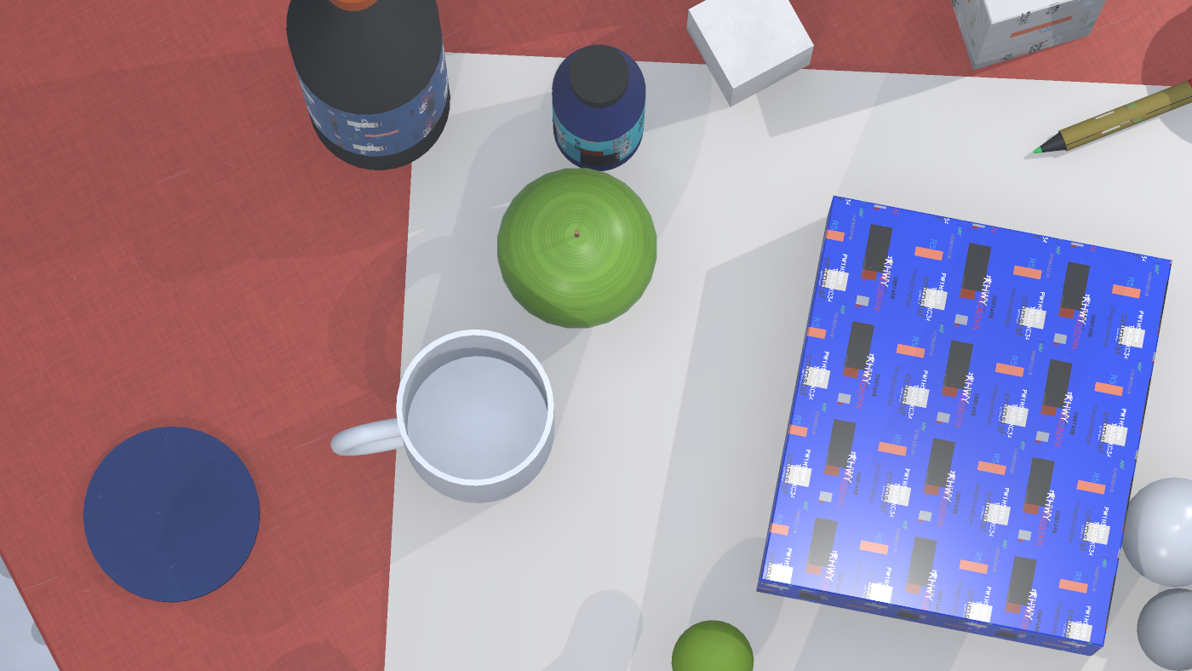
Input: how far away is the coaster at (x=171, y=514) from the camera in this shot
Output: about 2.47 metres
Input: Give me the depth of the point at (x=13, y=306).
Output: about 2.49 metres
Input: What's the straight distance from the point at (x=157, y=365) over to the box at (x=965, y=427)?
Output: about 0.43 metres
